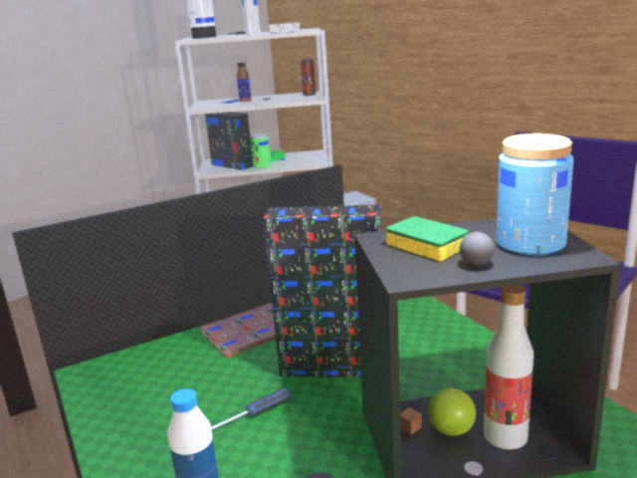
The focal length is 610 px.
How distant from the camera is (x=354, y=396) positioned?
38.96 inches

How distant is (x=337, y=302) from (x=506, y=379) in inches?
11.73

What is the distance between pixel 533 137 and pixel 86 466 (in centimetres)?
76.0

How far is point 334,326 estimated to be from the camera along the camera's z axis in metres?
1.007

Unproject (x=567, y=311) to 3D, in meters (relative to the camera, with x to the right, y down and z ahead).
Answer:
(0.332, 0.096, 0.811)

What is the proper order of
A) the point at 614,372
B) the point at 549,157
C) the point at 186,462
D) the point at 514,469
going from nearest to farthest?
1. the point at 549,157
2. the point at 186,462
3. the point at 514,469
4. the point at 614,372

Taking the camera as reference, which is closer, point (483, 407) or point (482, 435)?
point (482, 435)

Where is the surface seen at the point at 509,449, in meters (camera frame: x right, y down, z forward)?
(0.263, 0.290, 0.839)

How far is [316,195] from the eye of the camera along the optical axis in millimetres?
1521

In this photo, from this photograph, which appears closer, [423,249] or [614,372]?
[423,249]

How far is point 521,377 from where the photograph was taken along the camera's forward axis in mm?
798

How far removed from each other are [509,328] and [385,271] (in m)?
0.196

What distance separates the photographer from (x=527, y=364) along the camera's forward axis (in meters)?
0.795

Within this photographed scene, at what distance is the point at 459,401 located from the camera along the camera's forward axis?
2.791 ft

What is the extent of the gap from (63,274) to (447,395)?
84.2cm

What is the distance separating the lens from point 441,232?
0.760 metres

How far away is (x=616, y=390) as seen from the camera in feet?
6.798
